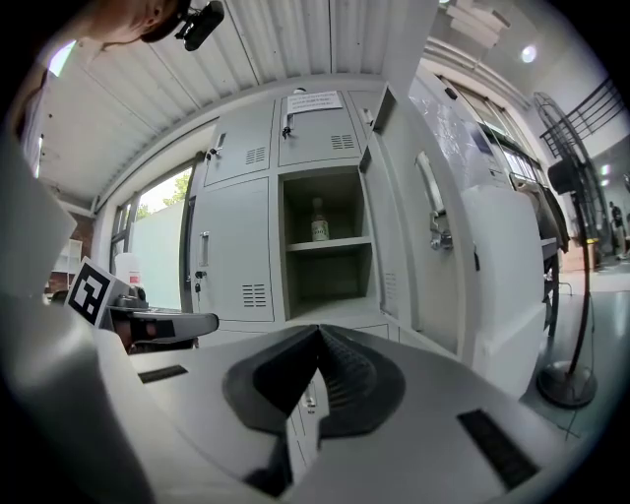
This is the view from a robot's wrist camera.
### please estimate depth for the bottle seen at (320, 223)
~544 millimeters

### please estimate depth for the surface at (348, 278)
~755 millimeters

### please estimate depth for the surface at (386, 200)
~281 millimeters

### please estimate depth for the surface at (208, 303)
~381 millimeters

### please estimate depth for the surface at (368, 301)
~489 millimeters

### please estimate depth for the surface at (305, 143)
~426 millimeters

